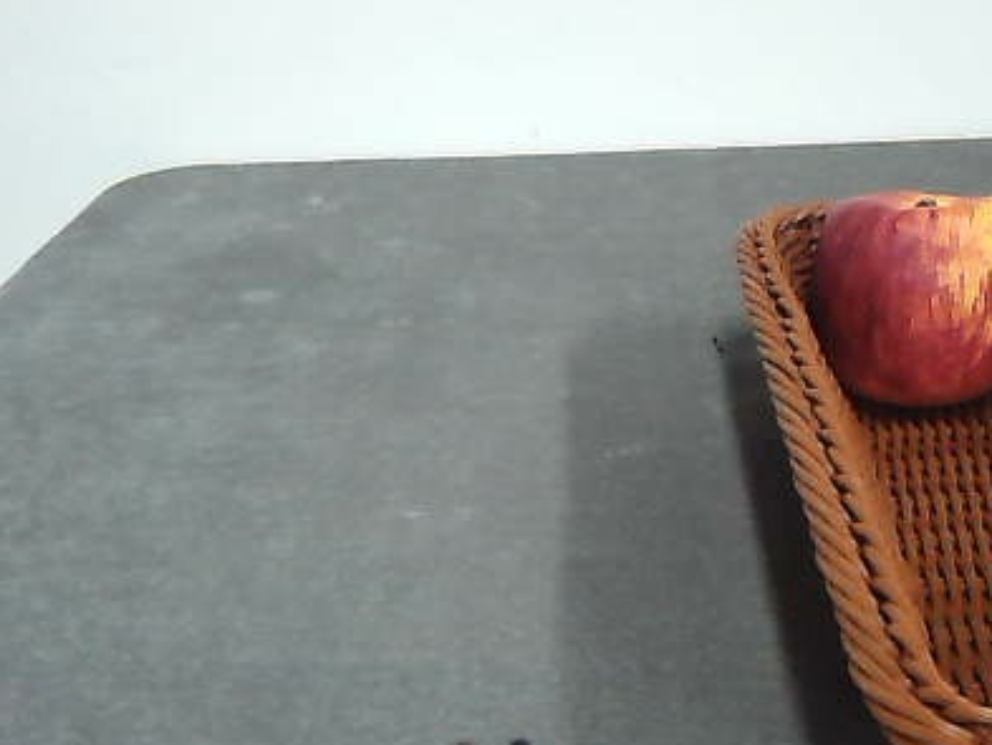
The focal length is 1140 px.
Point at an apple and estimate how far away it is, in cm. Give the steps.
Location: (925, 274)
Edge pixels: (916, 406), (927, 194)
Size in pixels = √((927 − 916)² + (406 − 194)²) = 212 px
Physical size ≈ 6.8 cm
Depth = focal length × physical size ÷ size in pixels = 1140 × 6.8 ÷ 212 = 36.6 cm
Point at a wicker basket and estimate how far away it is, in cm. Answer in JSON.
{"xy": [960, 518], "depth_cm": 34.1}
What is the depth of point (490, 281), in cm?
54.4
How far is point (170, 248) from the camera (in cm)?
61.2
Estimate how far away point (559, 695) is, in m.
0.302
